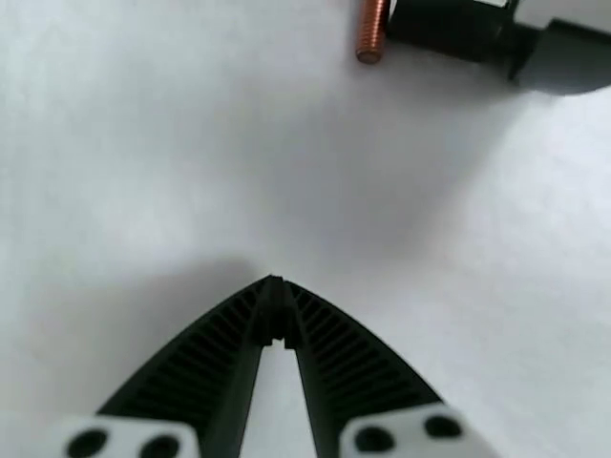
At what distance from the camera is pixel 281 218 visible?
152 millimetres

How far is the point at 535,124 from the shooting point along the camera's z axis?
15.5 cm

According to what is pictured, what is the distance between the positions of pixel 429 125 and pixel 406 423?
0.110 meters

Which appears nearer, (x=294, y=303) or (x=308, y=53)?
(x=294, y=303)

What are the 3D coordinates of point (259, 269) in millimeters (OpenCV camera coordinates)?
(-16, 14, 149)

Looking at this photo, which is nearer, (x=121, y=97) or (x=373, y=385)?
(x=373, y=385)

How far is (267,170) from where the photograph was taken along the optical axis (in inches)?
6.03

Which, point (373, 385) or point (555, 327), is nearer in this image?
point (373, 385)

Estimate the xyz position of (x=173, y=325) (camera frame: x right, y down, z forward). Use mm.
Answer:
(-45, 33, 148)

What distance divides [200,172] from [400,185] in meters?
0.071

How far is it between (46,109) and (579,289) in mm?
196

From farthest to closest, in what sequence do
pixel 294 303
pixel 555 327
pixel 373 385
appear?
pixel 555 327 → pixel 294 303 → pixel 373 385

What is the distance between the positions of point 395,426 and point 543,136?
125 mm

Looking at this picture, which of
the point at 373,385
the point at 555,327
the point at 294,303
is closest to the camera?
the point at 373,385

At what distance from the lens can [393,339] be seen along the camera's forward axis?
5.79 inches

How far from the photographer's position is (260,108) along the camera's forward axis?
155 mm

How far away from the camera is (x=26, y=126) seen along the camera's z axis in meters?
0.154

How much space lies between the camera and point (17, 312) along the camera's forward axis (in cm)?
14.9

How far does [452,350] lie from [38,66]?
0.174 meters

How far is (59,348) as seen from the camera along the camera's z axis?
0.147 metres

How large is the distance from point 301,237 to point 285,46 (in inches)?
2.76

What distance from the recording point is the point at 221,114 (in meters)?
0.154

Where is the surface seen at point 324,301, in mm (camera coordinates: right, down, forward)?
(5, 20, 120)
